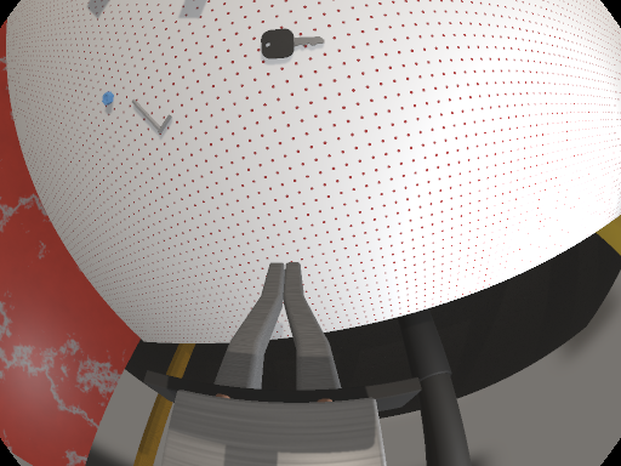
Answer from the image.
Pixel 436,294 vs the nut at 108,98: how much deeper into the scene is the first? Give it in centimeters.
11.9 cm
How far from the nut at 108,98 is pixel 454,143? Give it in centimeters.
34.1 cm
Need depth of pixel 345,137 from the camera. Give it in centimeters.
17.5 cm
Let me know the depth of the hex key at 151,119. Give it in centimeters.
16.2 cm
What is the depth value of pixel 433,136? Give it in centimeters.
16.7 cm
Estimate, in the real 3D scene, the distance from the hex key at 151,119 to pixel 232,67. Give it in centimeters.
9.2 cm
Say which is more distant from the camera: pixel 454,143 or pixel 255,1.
Pixel 454,143
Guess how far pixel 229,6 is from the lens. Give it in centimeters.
11.5 cm
